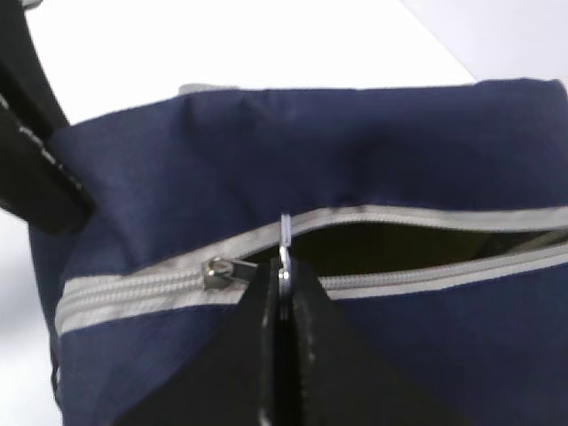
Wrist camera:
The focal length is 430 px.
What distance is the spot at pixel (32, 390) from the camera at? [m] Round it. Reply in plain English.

The depth of the spot at pixel (32, 390) is 0.30 meters.

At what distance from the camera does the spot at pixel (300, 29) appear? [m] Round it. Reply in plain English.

From the lens, the spot at pixel (300, 29) is about 0.49 meters away.

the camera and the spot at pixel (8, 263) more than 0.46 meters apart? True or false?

False.

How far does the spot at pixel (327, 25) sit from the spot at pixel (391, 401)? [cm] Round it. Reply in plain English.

A straight line from the spot at pixel (391, 401) to the spot at pixel (327, 25) would be 49 centimeters long.

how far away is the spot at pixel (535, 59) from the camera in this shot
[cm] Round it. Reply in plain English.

From the viewpoint of this photo, the spot at pixel (535, 59) is 44 centimeters away.

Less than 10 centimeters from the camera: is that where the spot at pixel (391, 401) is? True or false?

True.

